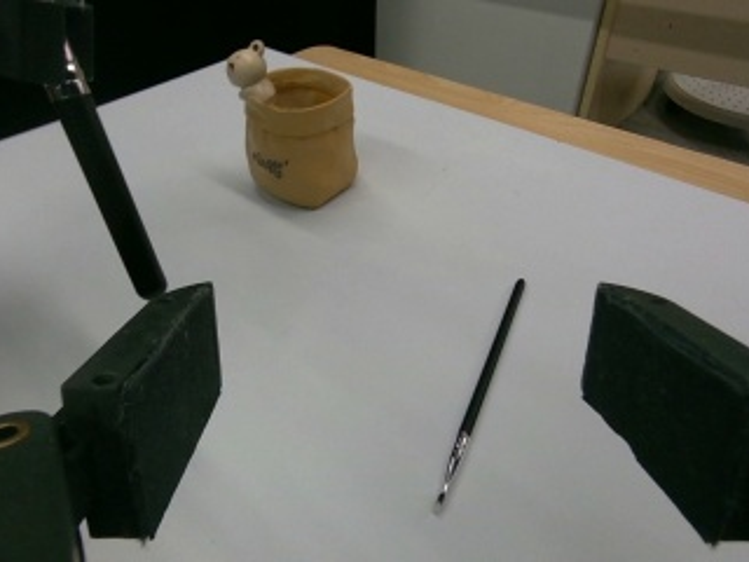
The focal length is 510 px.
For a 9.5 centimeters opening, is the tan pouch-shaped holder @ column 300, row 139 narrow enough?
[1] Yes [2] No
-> [1] Yes
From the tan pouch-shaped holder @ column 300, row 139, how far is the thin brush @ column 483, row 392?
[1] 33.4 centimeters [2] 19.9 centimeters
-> [2] 19.9 centimeters
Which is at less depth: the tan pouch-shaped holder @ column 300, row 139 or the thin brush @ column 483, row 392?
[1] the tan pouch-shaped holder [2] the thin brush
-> [2] the thin brush
